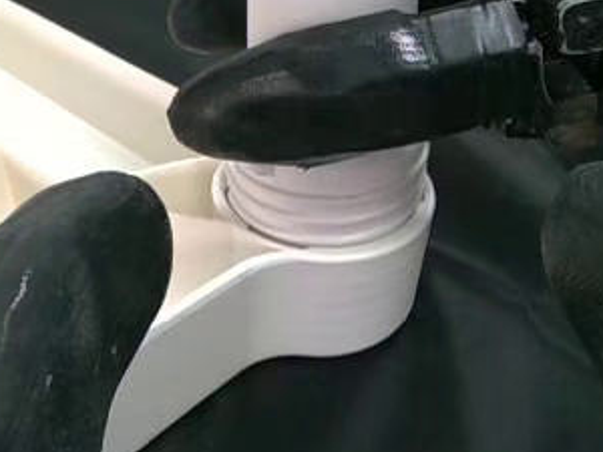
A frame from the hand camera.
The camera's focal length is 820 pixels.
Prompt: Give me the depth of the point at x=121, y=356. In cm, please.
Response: 8.7 cm

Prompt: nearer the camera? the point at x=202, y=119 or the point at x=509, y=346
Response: The point at x=202, y=119

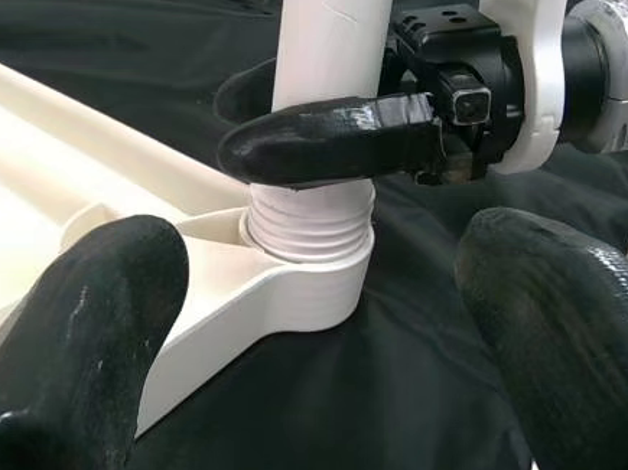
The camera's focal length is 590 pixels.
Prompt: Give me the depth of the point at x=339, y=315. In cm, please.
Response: 21.8 cm

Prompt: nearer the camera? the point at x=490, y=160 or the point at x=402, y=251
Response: The point at x=490, y=160

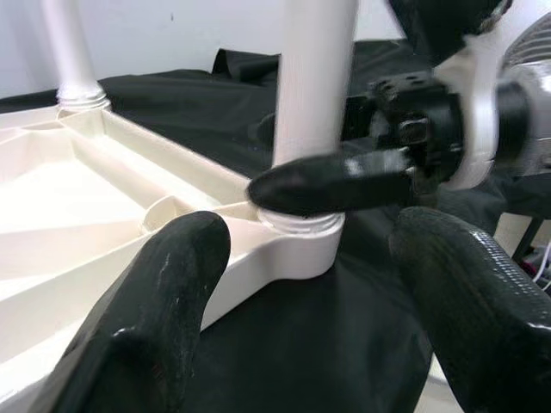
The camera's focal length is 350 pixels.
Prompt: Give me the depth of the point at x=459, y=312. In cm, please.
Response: 6.8 cm

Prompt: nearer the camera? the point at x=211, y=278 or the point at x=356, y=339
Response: The point at x=211, y=278

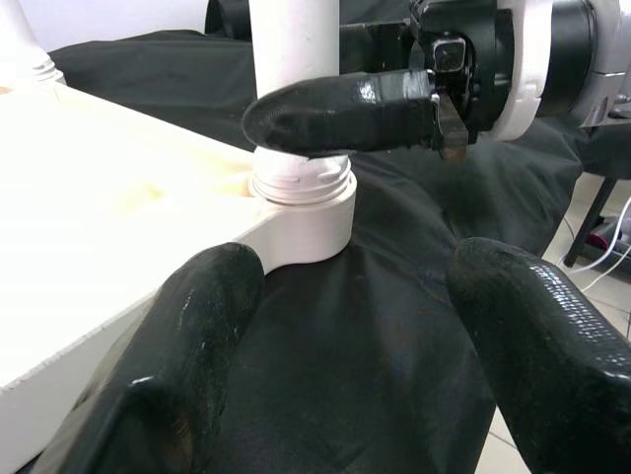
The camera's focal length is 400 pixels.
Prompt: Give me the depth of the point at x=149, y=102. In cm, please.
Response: 37.9 cm

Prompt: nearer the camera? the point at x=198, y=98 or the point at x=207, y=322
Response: The point at x=207, y=322

